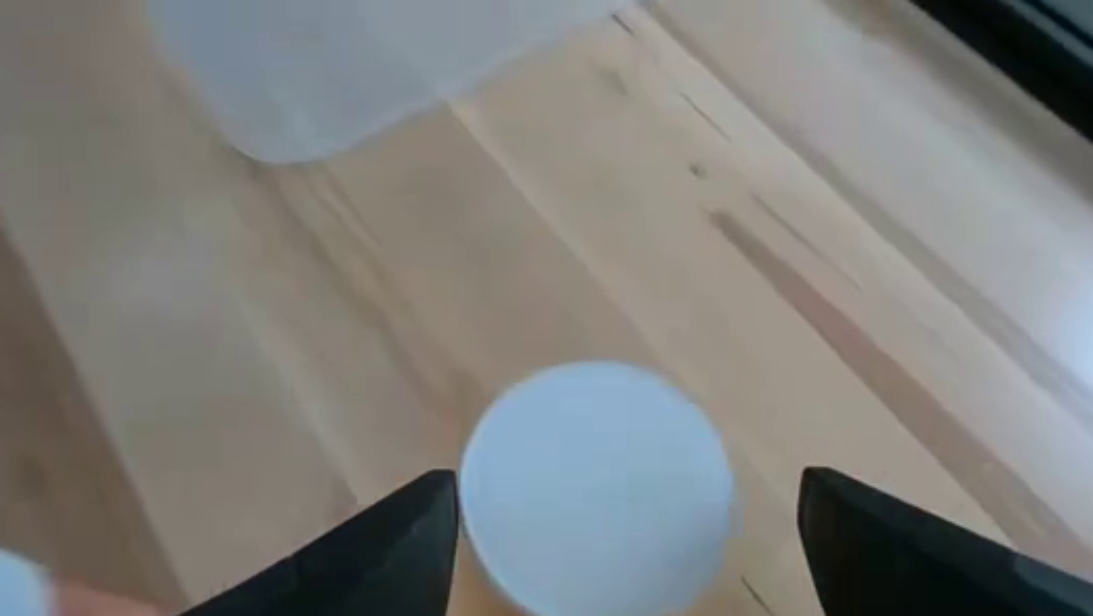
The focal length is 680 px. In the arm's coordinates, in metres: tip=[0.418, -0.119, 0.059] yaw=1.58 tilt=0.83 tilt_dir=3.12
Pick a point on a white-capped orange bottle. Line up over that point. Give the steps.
White-capped orange bottle: at (593, 499)
Where the gripper would land: (643, 493)
Offset right in the image ~ -0.008 m
Offset up in the image ~ -0.001 m
Image right, in the arm's axes = (cos(yaw), sin(yaw)) = (cos(1.58), sin(1.58)) = (-0.009, 1.000)
Image up, in the arm's axes = (-sin(yaw), cos(yaw)) = (-1.000, -0.009)
Move = offset right * image right + offset up * image up = -0.008 * (-0.009, 1.000) + (-0.001) * (-1.000, -0.009) = (0.001, -0.008) m
Goal = tip + move = (0.418, -0.119) + (0.001, -0.008) = (0.419, -0.127) m
Distance to move = sqrt(0.001**2 + (-0.008)**2) = 0.008 m
Already lined up (within 0.02 m)? 0.008 < 0.02, so yes
